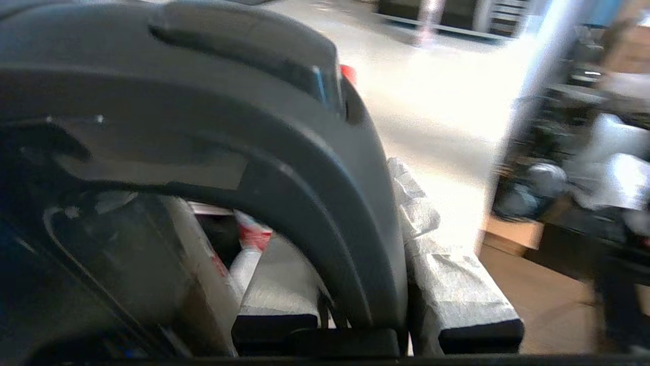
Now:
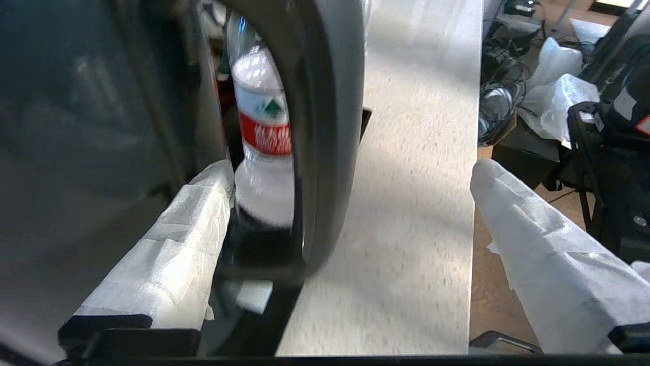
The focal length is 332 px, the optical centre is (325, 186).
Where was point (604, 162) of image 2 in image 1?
[607, 277]
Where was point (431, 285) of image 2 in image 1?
out of view
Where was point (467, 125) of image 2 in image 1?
[465, 224]
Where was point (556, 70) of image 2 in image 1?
[610, 148]
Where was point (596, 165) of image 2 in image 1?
[598, 280]
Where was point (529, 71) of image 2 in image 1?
[583, 146]
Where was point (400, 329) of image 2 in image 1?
out of view
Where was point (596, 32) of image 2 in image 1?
out of view
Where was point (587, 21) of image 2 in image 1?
out of view
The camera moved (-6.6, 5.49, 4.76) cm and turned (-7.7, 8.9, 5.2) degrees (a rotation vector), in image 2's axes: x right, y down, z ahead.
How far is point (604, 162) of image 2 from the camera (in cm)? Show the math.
Same point in image 1: (607, 277)
Lens distortion: small
With the camera's turn undone = (607, 277) rotated by (7.7, -8.9, -5.2) degrees = (528, 203)
Shift in x = 528 − 604 = -76 px
Pixels from centre = 528 − 325 = 203 px
Depth = (focal length × move right − pixels from centre × move ahead) ÷ shift = (332 × (-6.6) − 203 × 4.76) ÷ (-76) = (-2191.2 − 966.28) ÷ (-76) = -3157.48 ÷ (-76) = 41.5 cm
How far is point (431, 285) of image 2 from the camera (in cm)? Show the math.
Same point in image 1: out of view, so can't triangulate
Depth by eye ≈ 27.8 cm
